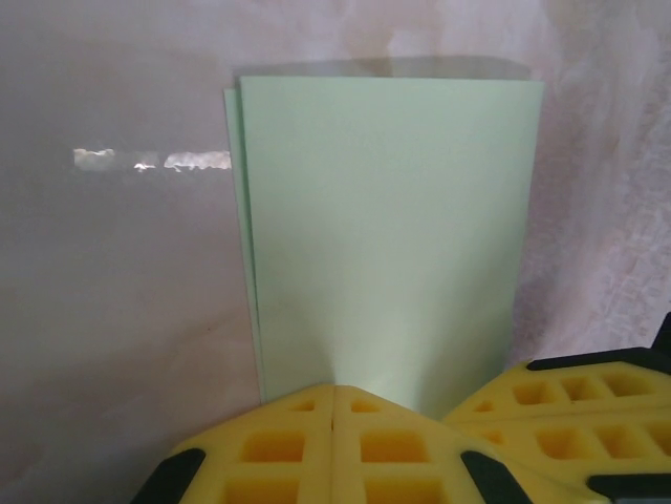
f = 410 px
I need to know if the sheet at <383, 231> is closer than 40 millimeters to the camera. Answer yes or no.
No

Work out how far the spot at <252, 353> is from the camera's viewpoint. Answer in millimetres. Leave out the unit.
68

Give the depth of the spot at <168, 235> relative to the camera. Answer in millimetres. Leave out the unit.
54

Tell me if the spot at <514, 444> is beyond 40 millimeters from the camera. Answer yes or no.
Yes

I want to know how far the spot at <168, 235> is from the sheet at <383, 231>. Answer in millimetres. Leave out the unit.
40

Now find how far the spot at <351, 154> is from the spot at <252, 353>. Answer in millimetres. Leave out the unit.
37

So how far away from us is the spot at <245, 336> in this picture (millimetres)? Leave out the unit.
67

Quick sanity check: the spot at <351, 154> more than 29 millimeters out from the camera? Answer yes or no.
Yes

